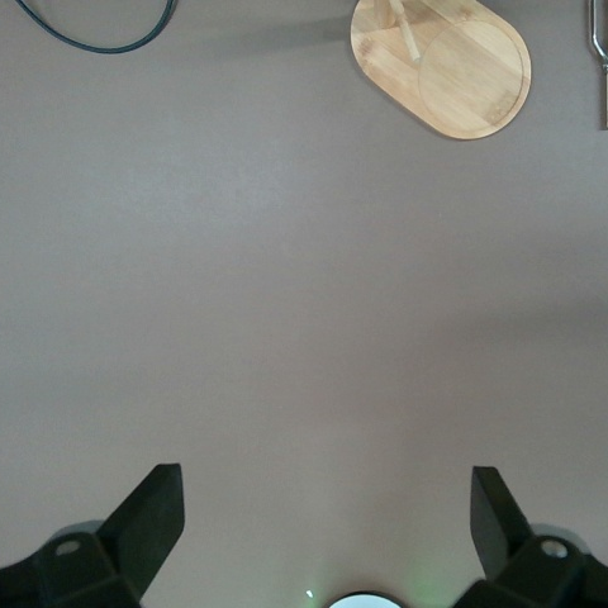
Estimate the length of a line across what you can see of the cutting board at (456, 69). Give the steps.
Physical size ≈ 19.2 cm
Edges: (361, 69), (530, 69)
Apparent size = 530 - 361 = 169 px
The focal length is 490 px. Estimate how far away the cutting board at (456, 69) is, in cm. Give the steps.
Distance from the camera = focal length × physical size / apparent size = 490 × 19.2 / 169 = 55.7 cm
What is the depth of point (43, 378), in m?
0.669
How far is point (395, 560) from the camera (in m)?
0.703
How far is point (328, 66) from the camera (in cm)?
57.2
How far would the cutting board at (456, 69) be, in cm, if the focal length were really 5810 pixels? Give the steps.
Distance from the camera = focal length × physical size / apparent size = 5810 × 19.2 / 169 = 660.1 cm
